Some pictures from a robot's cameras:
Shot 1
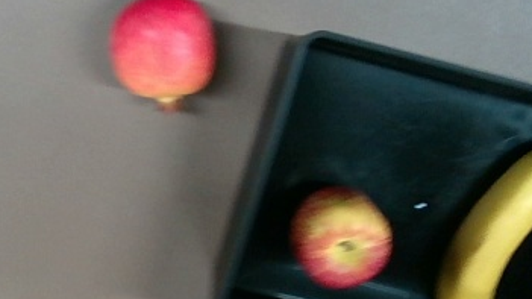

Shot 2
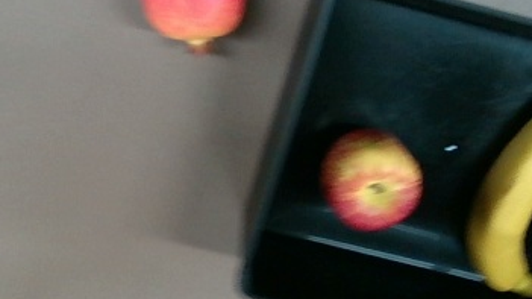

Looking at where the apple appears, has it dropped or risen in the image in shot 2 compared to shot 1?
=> Risen.
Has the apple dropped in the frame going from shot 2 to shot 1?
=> Yes.
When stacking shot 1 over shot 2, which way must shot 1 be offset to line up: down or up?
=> Up.
